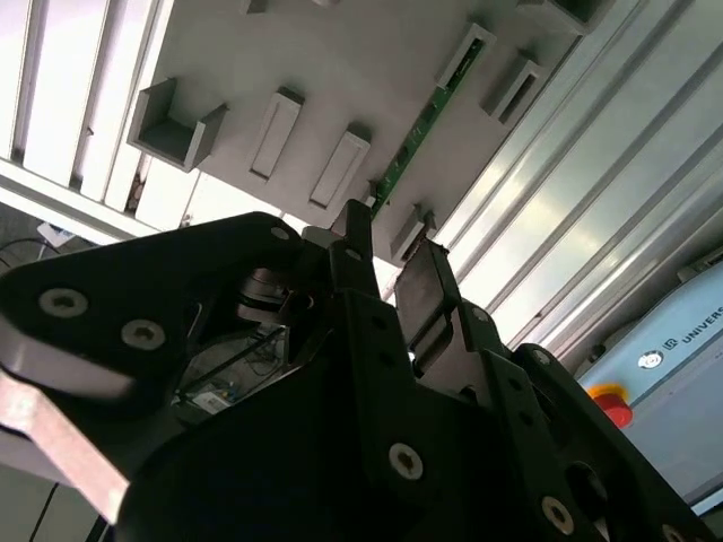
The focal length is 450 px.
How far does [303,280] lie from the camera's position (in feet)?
0.383

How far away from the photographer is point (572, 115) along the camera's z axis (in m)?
0.277

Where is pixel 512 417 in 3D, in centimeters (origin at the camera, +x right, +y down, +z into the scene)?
(2.9, 2.8, 8.5)

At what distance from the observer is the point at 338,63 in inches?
10.25

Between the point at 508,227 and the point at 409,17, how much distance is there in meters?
0.154

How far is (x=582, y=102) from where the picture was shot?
273mm

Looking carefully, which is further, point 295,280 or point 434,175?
point 434,175

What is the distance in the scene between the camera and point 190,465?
58 millimetres

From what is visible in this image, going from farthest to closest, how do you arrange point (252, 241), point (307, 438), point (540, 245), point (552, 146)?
point (540, 245), point (552, 146), point (252, 241), point (307, 438)

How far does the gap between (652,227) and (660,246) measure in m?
0.018

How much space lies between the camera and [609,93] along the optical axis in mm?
269

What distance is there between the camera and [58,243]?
127.0 cm

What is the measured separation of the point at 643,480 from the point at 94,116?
33.9cm

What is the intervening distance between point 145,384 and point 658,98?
32.0 centimetres

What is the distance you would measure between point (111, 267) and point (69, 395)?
23 mm

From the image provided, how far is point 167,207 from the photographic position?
32.3 centimetres

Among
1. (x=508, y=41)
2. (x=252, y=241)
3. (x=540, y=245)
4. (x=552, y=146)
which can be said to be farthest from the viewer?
(x=540, y=245)

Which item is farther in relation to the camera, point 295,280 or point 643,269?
point 643,269

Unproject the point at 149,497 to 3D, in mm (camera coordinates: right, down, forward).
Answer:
(-25, 28, 53)

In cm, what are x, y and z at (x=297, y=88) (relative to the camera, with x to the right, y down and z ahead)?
(-3.7, -10.8, 26.8)

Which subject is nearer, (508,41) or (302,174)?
(508,41)

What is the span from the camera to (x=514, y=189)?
30.5cm

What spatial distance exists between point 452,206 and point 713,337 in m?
0.212
